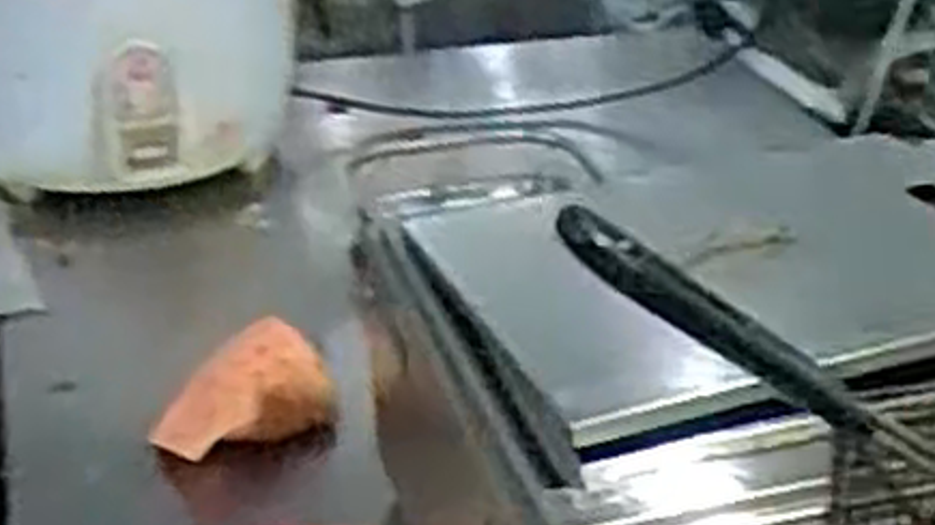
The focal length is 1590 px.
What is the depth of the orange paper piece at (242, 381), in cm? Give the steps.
Edges: (148, 437), (332, 376)
Actual size: about 13.3 cm
Apparent size = sqrt((332 - 148)^2 + (437 - 376)^2) = 194 px
Depth = focal length * actual size / apparent size = 1590 * 13.3 / 194 = 109.0 cm
